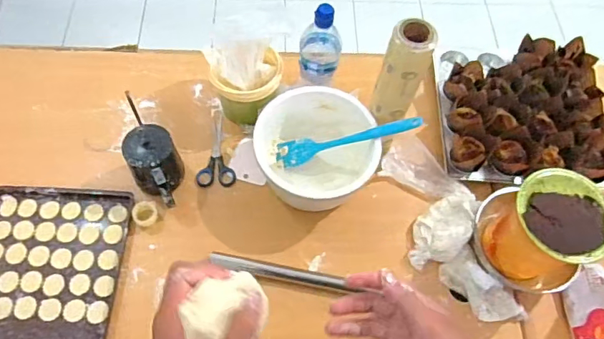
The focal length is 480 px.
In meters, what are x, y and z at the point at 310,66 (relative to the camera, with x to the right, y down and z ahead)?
(0.016, -0.185, 0.852)

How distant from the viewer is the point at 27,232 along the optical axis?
809mm

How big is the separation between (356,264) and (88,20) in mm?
1779

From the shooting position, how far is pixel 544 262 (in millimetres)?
788

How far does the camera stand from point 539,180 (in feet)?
2.394

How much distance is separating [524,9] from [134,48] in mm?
1817

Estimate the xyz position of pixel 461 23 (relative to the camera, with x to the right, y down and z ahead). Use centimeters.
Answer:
(74.1, -68.1, 221.1)

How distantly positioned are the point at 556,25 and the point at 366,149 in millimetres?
1600

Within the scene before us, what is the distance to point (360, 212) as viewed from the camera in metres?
0.865

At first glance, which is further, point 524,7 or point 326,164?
point 524,7

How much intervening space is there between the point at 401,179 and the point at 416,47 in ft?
0.971

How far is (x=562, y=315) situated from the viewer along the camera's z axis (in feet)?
2.642

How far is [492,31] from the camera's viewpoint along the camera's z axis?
2.143 meters

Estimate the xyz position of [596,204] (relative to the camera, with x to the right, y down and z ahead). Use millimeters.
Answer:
(431, 50, 713)

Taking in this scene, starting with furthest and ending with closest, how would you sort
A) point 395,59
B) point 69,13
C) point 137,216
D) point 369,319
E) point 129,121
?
point 69,13, point 129,121, point 137,216, point 395,59, point 369,319

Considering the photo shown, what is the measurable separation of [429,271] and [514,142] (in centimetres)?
29.7

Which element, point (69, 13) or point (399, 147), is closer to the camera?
point (399, 147)

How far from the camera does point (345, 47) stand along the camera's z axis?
6.928 feet

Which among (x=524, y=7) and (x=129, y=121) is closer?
(x=129, y=121)

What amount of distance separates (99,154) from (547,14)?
2.002 metres

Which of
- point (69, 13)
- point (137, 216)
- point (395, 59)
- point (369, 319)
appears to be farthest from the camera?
point (69, 13)

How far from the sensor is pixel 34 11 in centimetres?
202.7

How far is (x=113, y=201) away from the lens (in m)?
0.832
